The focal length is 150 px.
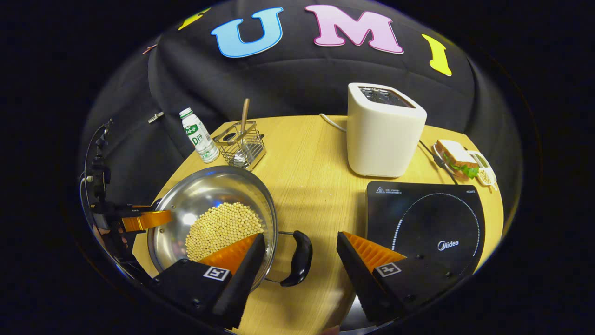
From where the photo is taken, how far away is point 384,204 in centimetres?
18.9

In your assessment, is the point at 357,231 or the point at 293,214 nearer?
the point at 357,231

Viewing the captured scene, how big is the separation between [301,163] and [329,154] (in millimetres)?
74

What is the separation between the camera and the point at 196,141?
1.121ft

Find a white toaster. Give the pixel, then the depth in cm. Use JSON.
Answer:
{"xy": [386, 130], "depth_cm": 19.2}

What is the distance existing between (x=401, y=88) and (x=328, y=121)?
1.290ft

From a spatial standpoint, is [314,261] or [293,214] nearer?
[314,261]

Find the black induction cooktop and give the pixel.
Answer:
[425,218]

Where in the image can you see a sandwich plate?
(458, 158)

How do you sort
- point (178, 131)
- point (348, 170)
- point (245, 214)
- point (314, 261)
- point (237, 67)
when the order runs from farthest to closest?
point (178, 131)
point (237, 67)
point (348, 170)
point (245, 214)
point (314, 261)

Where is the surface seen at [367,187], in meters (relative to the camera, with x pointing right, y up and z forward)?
(0.110, -0.029, 0.219)

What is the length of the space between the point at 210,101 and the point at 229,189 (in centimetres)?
58.8

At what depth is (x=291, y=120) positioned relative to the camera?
543mm

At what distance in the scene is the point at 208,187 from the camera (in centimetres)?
26.1

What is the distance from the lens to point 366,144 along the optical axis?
23.2 cm

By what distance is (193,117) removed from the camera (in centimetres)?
31.1

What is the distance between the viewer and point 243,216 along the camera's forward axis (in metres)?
0.246

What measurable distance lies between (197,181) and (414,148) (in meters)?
0.418

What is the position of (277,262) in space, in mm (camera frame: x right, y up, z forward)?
(-32, -159, 191)

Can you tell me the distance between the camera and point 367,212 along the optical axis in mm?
186
